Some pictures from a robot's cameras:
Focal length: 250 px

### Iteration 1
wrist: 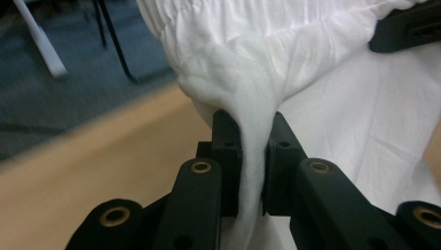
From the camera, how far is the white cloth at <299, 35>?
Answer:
Around 5.5 inches.

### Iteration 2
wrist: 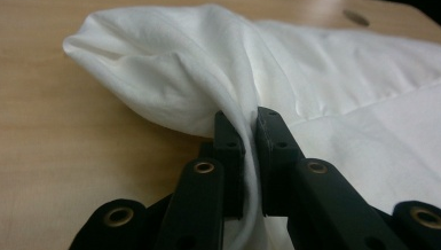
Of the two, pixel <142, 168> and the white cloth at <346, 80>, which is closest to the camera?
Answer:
That would be pixel <142, 168>.
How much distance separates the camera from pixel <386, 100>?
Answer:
It's roughly 9.2 inches from the lens.
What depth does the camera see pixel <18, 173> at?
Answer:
Close to 5.2 inches.
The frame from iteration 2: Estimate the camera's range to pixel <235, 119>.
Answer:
I'd estimate 3.7 inches.
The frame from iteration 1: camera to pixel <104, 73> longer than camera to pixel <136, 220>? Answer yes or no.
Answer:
yes
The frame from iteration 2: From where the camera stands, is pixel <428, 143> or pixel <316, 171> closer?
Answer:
That's pixel <316, 171>.
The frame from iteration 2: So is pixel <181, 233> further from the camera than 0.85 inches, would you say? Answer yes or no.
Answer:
yes
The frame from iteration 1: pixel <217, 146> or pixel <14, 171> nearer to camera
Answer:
Looks like pixel <217, 146>.
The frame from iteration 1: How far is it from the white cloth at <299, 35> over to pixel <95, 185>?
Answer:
The distance is about 9.9 inches.
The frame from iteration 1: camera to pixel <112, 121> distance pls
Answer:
Looks like 12.9 inches.
